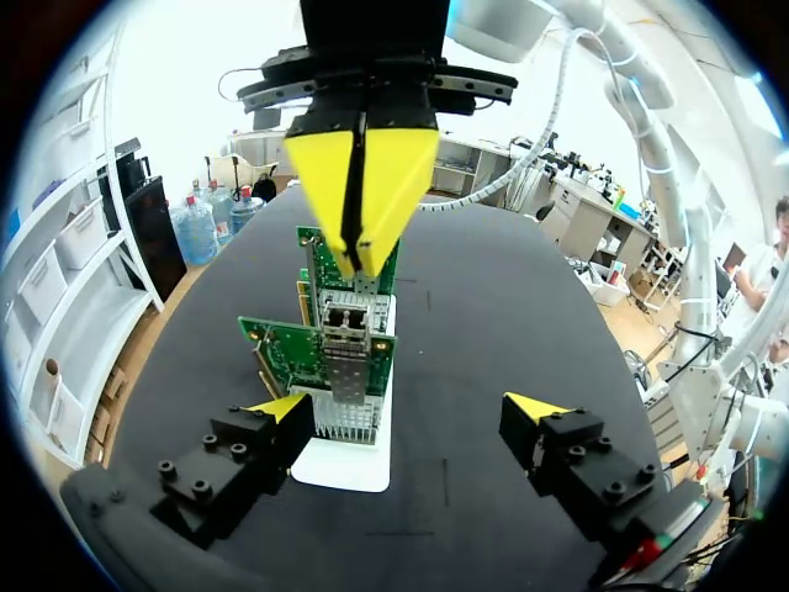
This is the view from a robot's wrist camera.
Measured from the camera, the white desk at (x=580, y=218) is 154 cm away.
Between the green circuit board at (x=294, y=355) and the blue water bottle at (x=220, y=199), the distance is 193 cm.
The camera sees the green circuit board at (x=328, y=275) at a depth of 17 cm.
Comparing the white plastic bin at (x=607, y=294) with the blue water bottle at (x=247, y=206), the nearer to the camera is the blue water bottle.
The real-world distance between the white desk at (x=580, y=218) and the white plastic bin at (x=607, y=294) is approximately 68 cm.
